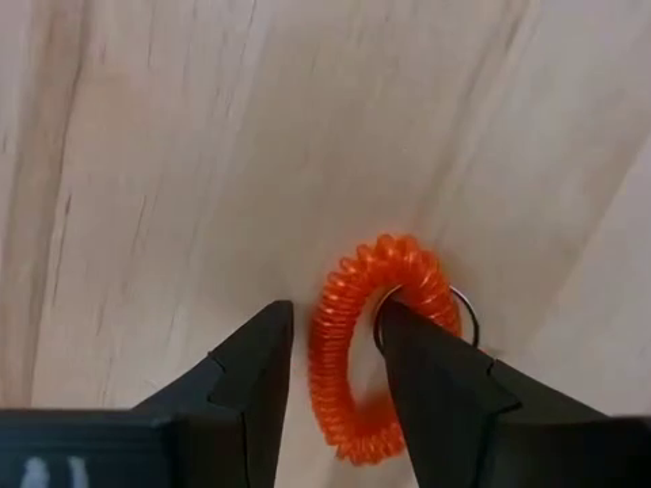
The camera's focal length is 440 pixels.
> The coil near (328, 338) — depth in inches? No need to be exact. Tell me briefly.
About 4 in.
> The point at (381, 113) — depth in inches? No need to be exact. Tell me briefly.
About 4 in.
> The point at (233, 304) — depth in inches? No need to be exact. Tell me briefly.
About 4 in.
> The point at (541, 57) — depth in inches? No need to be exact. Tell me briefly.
About 4 in.
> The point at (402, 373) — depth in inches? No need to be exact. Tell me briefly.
About 4 in.
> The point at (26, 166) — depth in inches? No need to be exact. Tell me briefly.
About 3 in.
